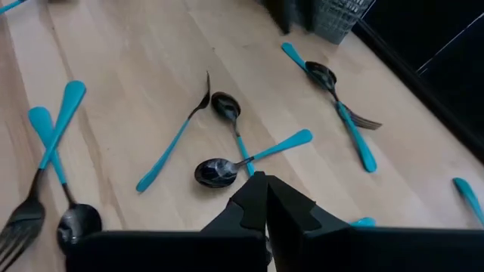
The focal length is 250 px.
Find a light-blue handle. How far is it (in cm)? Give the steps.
Pixel: (367, 157)
Endpoints: (341, 103), (373, 172)
Span in the image = √((373 − 341)² + (172 − 103)²) = 76 px
Real span ≈ 10.8 cm
Distance from the camera = focal length × real span / span in the image = 250 × 10.8 / 76 = 35.5 cm
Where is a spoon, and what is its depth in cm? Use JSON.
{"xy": [215, 172], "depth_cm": 24.5}
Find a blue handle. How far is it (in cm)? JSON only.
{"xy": [301, 138], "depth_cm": 32.1}
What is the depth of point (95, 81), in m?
0.293
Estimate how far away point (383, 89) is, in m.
0.418
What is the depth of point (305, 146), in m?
0.319
